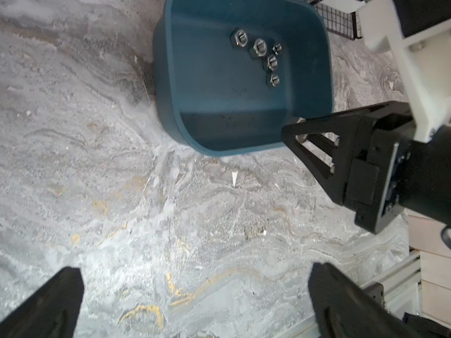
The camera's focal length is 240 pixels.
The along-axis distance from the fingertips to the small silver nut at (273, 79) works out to 28.0 centimetres.
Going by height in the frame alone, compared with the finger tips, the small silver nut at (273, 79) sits higher.
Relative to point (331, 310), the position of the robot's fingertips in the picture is higher.
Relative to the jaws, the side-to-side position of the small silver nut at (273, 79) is 11.0 centimetres right.
